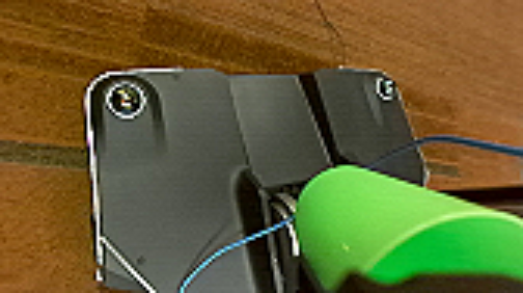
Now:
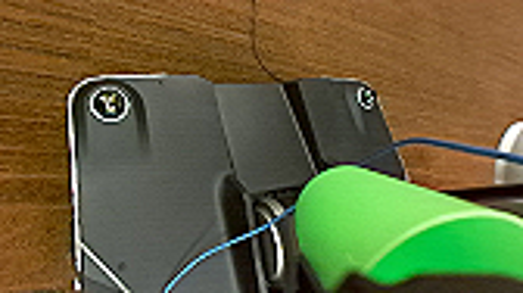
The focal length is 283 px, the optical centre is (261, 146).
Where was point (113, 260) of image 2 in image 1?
[132, 254]
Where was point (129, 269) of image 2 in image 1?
[147, 263]
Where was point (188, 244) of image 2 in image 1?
[204, 241]
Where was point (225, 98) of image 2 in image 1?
[241, 90]
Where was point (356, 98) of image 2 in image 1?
[374, 88]
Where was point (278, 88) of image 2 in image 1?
[294, 79]
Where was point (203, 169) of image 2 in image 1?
[219, 165]
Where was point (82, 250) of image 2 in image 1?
[103, 245]
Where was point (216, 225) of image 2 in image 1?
[232, 222]
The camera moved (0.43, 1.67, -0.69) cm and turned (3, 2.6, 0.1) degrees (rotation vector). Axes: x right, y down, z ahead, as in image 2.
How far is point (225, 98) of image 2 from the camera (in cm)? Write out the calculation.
Match in image 1: (241, 90)
Lens distortion: small
With the camera's turn undone = (241, 90) rotated by (-3, -2.6, -0.1) degrees = (228, 105)
Parallax in y = 105 - 98 = 7 px, too small to triangulate
Depth by eye ≈ 55.5 cm
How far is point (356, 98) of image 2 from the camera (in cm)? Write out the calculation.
Match in image 1: (374, 88)
Lens distortion: small
With the camera's turn undone = (374, 88) rotated by (-3, -2.6, -0.1) degrees = (358, 104)
Parallax in y = 104 - 98 = 6 px, too small to triangulate
Depth by eye ≈ 65.7 cm
